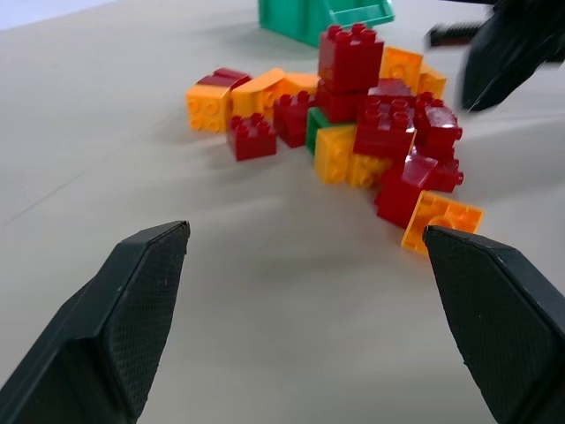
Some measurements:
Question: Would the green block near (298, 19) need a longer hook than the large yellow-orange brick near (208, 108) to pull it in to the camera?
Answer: yes

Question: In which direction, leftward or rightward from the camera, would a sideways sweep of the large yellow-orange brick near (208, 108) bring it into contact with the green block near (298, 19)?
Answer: rightward

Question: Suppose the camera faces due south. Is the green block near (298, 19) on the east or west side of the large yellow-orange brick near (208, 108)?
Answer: west

